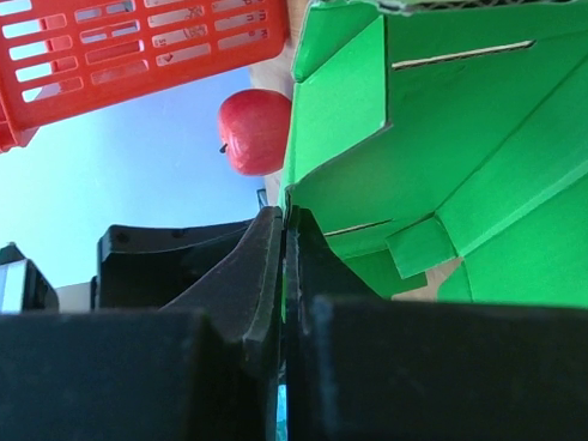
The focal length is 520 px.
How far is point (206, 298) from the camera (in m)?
0.08
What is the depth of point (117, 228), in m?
0.30
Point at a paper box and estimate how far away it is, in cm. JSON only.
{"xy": [495, 147], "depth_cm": 16.3}
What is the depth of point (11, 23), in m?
0.35
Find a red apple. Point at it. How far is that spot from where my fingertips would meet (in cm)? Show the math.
Where the fingertips would meet: at (262, 220), depth ≈ 14.9 cm
Red apple: at (255, 112), depth ≈ 43.3 cm
Forward = object depth − fingertip depth = 43.3 − 14.9 = 28.4 cm
Right of the fingertips ≈ -1.7 cm
Down from the fingertips ≈ -5.6 cm
Total distance = √(forward² + right² + down²) = √(28.4² + (-1.7)² + (-5.6)²) = 29.0 cm
